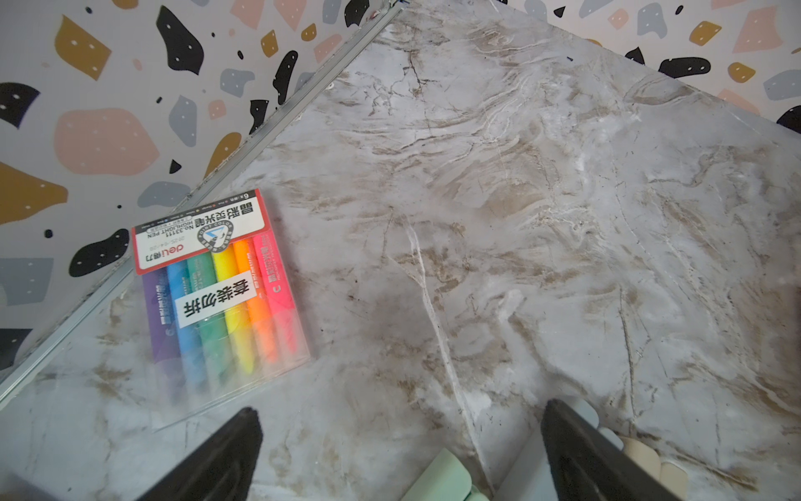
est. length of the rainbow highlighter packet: 5.3 inches
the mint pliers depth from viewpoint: 6.1 inches
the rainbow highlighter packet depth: 7.6 inches
